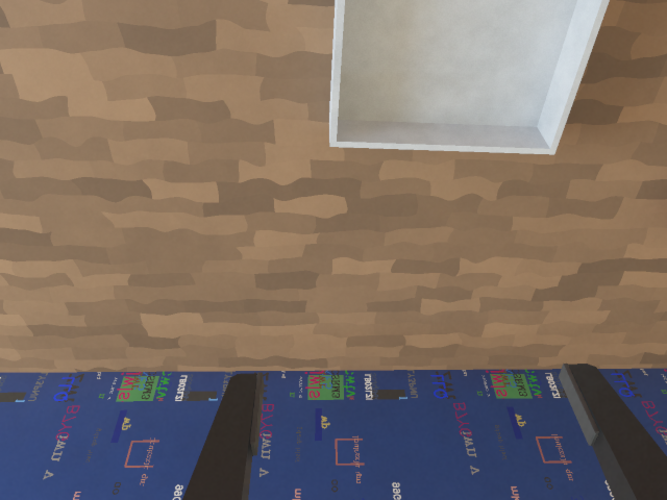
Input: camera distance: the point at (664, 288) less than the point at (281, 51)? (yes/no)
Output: No
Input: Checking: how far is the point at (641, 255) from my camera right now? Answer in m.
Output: 0.531
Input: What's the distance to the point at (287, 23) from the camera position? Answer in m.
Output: 0.384
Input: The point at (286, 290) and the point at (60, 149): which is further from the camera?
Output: point at (286, 290)
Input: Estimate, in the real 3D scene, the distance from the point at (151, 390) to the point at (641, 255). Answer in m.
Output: 0.569
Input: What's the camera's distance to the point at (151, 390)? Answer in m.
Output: 0.691
